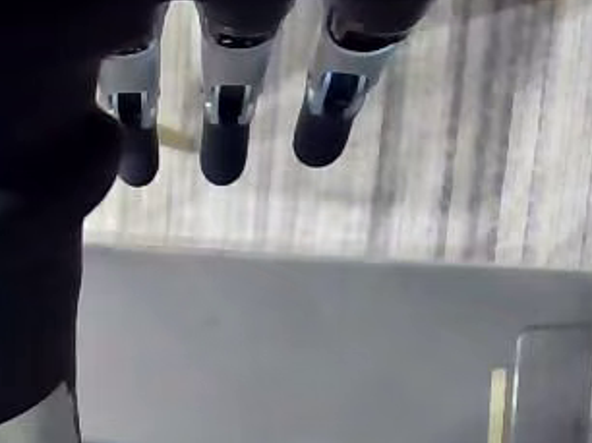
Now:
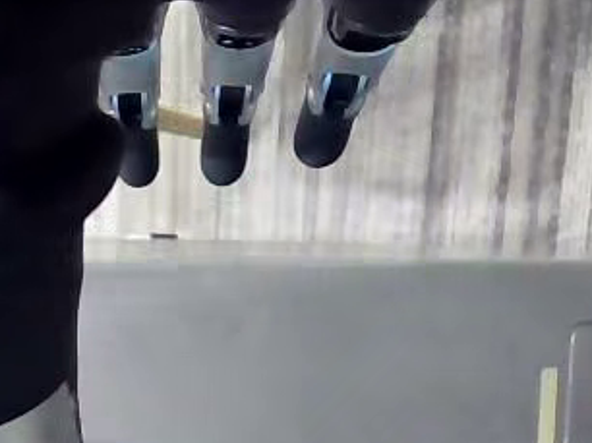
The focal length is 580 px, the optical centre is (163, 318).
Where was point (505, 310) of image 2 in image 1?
[461, 312]
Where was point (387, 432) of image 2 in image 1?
[354, 428]
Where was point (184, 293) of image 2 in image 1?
[165, 281]
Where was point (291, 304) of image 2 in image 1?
[267, 298]
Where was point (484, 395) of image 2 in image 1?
[441, 394]
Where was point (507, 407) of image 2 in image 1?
[461, 406]
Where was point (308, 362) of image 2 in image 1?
[282, 357]
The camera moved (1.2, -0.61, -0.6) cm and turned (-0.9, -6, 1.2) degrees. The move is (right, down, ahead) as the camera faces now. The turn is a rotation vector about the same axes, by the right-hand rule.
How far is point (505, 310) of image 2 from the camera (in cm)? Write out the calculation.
Same point in image 1: (461, 312)
Lens distortion: small
Without the rotation = (461, 312) rotated by (0.9, 6, -1.2) degrees = (542, 295)
Parallax in x = 542 - 505 = 37 px
Pixels from centre = 542 - 163 = 379 px
Depth = (focal length · move right - pixels from centre · move ahead) / parallax = (580 · 1.2 - 379 · (-0.6)) / 37 = (696 - (-227.4)) / 37 = 923.4 / 37 = 25.0 cm
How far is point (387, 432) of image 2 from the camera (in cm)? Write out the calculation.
Same point in image 1: (354, 428)
Lens distortion: small
Without the rotation = (354, 428) rotated by (0.9, 6, -1.2) degrees = (426, 418)
Parallax in x = 426 - 387 = 39 px
Pixels from centre = 426 - 163 = 263 px
Depth = (focal length · move right - pixels from centre · move ahead) / parallax = (580 · 1.2 - 263 · (-0.6)) / 39 = (696 - (-157.8)) / 39 = 853.8 / 39 = 21.9 cm
